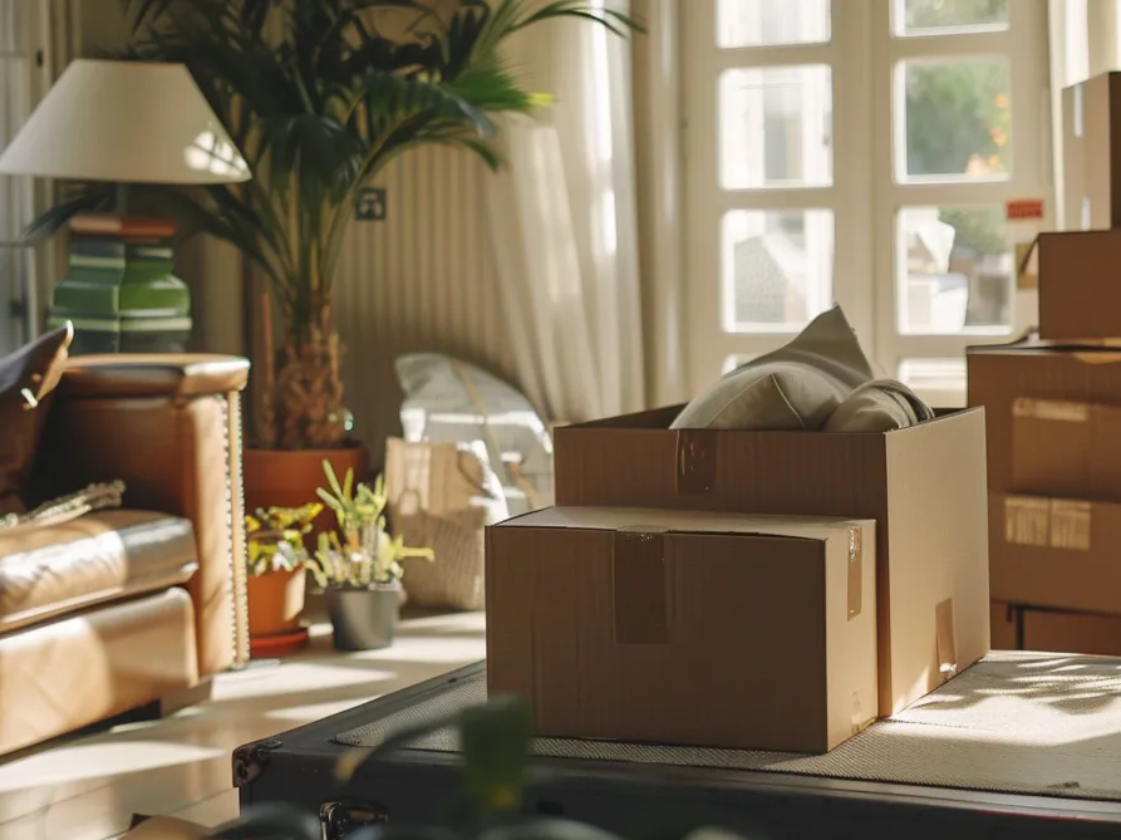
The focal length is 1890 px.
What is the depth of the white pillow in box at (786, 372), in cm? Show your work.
Edges: (670, 428), (846, 316)
True size ~ 19.3 cm
Size in pixels = sqrt((846 - 670)**2 + (428 - 316)**2) = 209 px
Distance from the camera = focal length * true size / size in pixels = 1890 * 19.3 / 209 = 174.5 cm
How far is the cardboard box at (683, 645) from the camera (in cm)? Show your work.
Edges: (486, 619), (876, 638)
True size ~ 33.4 cm
Size in pixels = sqrt((876 - 486)**2 + (638 - 619)**2) = 390 px
Distance from the camera = focal length * true size / size in pixels = 1890 * 33.4 / 390 = 161.9 cm
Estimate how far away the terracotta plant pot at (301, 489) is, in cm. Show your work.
Edges: (242, 477), (373, 476)
True size ~ 36.0 cm
Size in pixels = sqrt((373 - 242)**2 + (477 - 476)**2) = 131 px
Distance from the camera = focal length * true size / size in pixels = 1890 * 36.0 / 131 = 519.4 cm
